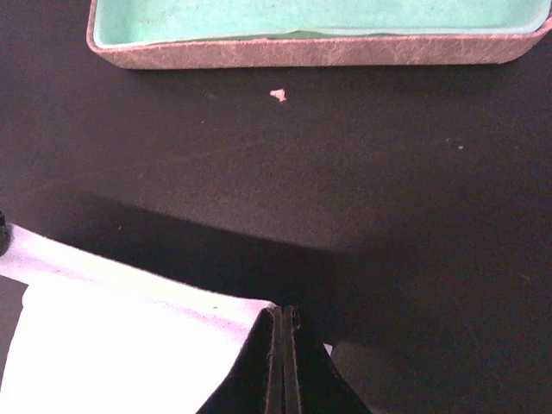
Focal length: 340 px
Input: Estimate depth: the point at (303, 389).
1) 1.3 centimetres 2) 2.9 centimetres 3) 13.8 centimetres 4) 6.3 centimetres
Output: 4
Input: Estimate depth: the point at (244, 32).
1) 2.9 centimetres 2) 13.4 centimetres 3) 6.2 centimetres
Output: 2
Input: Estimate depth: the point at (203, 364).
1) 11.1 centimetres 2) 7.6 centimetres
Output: 1
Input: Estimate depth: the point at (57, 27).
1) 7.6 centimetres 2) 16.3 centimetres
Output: 2
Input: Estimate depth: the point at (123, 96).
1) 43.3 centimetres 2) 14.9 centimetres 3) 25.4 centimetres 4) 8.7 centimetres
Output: 2
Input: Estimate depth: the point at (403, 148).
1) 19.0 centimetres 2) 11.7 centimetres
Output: 2
